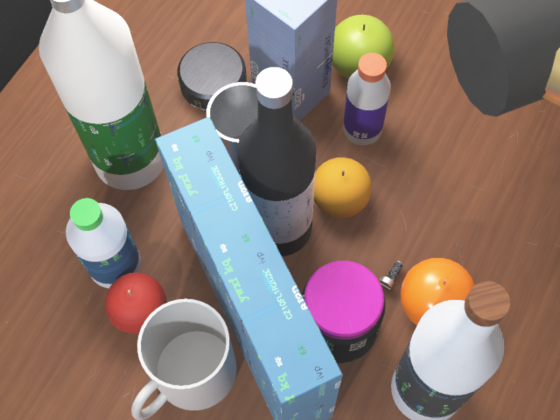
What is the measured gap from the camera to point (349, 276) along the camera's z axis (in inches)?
31.72

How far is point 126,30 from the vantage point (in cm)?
76.7

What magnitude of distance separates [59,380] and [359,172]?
1.309 ft

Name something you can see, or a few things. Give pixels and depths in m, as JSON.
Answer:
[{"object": "bottle", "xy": [367, 101], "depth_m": 0.893}]

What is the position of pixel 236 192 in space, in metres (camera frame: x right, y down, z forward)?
(-0.040, -0.016, 0.737)

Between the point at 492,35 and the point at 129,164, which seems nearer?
the point at 492,35

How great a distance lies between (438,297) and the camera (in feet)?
2.708

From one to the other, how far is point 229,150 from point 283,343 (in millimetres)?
274

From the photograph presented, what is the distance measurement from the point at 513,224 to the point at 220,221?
38.7cm

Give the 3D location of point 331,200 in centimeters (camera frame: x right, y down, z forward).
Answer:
(5.7, -1.0, 89.5)

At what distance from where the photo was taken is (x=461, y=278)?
836 mm

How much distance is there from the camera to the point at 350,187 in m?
0.890

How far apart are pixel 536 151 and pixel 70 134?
57.2 centimetres

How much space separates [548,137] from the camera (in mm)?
982

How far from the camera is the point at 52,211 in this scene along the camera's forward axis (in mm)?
951

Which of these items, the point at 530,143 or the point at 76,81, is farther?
the point at 530,143

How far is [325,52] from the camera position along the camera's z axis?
91.9cm

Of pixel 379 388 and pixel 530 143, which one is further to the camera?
pixel 530 143
